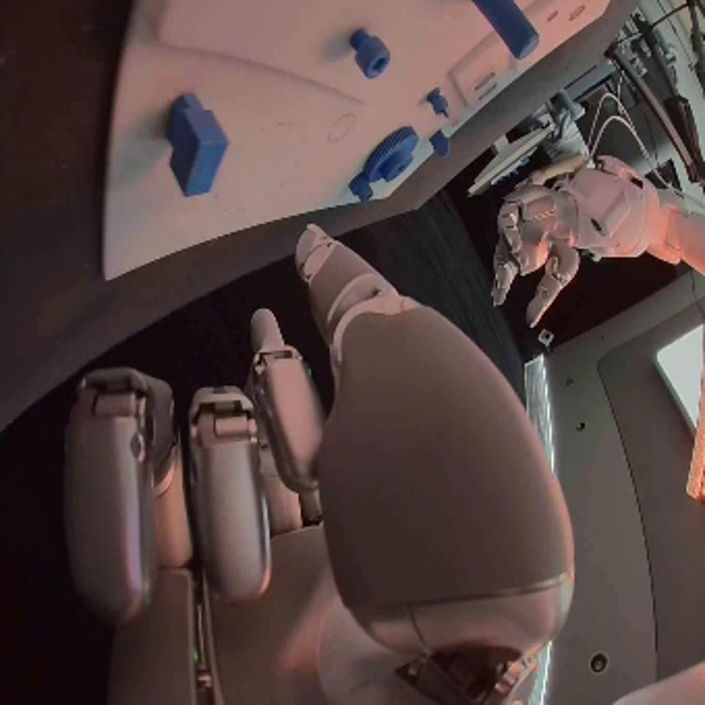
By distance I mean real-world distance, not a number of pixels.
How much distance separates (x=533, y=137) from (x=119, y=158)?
6.008 feet

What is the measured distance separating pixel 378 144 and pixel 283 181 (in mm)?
103

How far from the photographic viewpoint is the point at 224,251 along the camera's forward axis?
0.22 metres

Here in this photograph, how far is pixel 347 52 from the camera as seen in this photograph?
9.6 cm

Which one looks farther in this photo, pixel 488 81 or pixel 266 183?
pixel 488 81

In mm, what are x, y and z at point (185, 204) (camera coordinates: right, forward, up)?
(-90, 127, 65)

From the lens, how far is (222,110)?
94 millimetres

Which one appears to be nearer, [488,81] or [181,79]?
[181,79]

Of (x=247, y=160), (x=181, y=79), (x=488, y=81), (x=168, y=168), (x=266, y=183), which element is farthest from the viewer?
(x=488, y=81)

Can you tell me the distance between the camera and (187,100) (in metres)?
0.07

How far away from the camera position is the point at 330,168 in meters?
0.21

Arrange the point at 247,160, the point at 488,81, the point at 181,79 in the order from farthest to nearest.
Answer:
the point at 488,81 > the point at 247,160 > the point at 181,79

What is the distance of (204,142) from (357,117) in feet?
0.43

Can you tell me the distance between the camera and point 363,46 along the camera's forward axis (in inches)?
3.47

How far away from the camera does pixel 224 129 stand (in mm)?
104

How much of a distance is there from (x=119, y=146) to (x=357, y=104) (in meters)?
0.14

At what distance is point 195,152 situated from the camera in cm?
7.7

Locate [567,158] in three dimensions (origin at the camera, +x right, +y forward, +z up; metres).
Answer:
(1.356, 1.301, 0.982)

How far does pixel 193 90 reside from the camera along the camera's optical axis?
0.07 m

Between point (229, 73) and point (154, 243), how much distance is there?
0.300 ft

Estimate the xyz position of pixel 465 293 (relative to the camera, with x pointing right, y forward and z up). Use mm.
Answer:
(834, 1953, 351)

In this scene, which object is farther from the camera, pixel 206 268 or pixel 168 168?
pixel 206 268

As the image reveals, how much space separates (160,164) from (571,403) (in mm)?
2705
